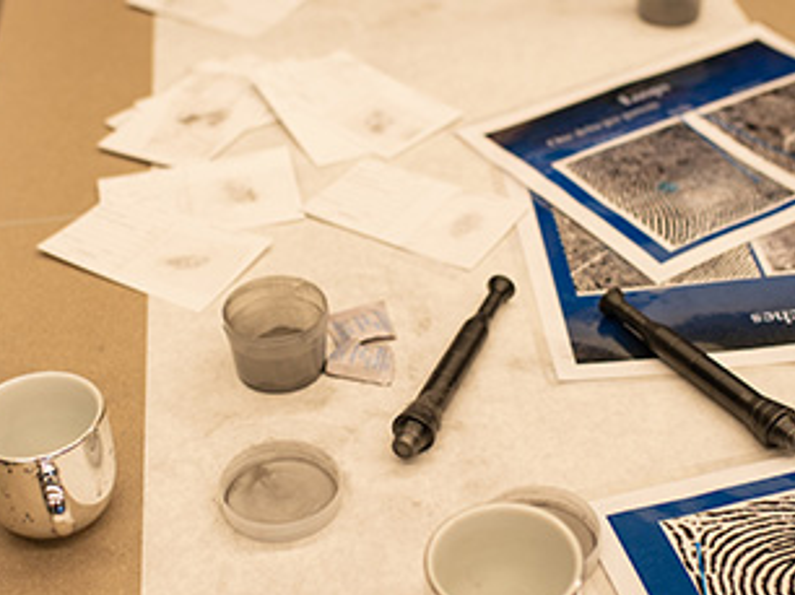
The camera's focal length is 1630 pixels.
Camera-to-jar lid near 279,492 range?
Answer: Close to 30.8 inches.
Work out how far the jar lid near 279,492 is from the blue fingerprint poster near 791,289.
Answer: Best guess: 12.1 inches.
check: width of the jar lid near 279,492 < 4 inches?
Answer: yes
Checking: how far is the blue fingerprint poster near 791,289 from my camera right now?
Answer: Close to 35.5 inches.
